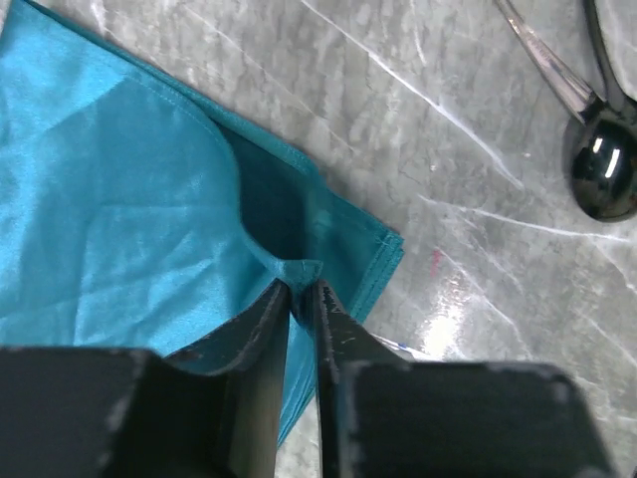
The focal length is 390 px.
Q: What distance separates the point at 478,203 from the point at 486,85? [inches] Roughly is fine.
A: 2 inches
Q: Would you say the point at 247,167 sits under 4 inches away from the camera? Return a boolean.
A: false
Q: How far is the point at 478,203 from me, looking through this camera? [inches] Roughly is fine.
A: 8 inches
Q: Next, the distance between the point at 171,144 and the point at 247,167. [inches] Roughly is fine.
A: 2 inches
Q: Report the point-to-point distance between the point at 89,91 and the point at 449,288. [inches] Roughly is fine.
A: 9 inches
